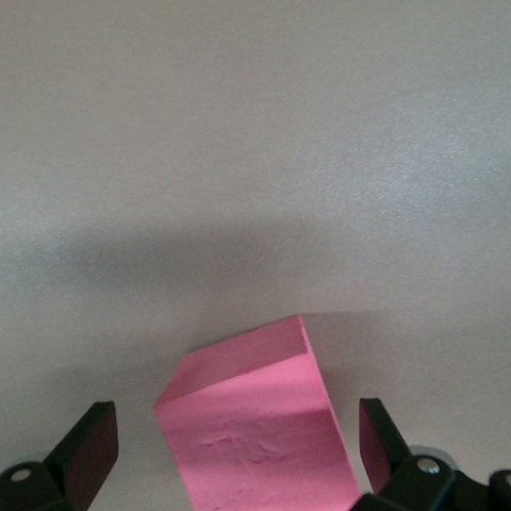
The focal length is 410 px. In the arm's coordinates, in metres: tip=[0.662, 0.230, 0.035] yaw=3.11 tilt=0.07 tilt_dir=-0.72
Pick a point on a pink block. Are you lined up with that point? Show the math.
Pink block: at (247, 417)
Spot straight below the gripper: (238, 407)
Error right in the image ≈ 0.006 m
Error up in the image ≈ 0.005 m (as if seen from straight overhead; perspective puts the point's pixel below the landing spot)
Image right, in the arm's axes = (cos(yaw), sin(yaw)) = (cos(3.11), sin(3.11)) = (-1.000, 0.032)
Image up, in the arm's axes = (-sin(yaw), cos(yaw)) = (-0.032, -1.000)
Move = error right × image right + error up × image up = 0.006 × (-1.000, 0.032) + 0.005 × (-0.032, -1.000) = (-0.006, -0.005) m
Target = tip + move = (0.662, 0.230) + (-0.006, -0.005) = (0.656, 0.225) m
Distance to move = √((-0.006)² + (-0.005)²) = 0.008 m
Lined up (within 0.02 m)? 0.008 < 0.02, so yes
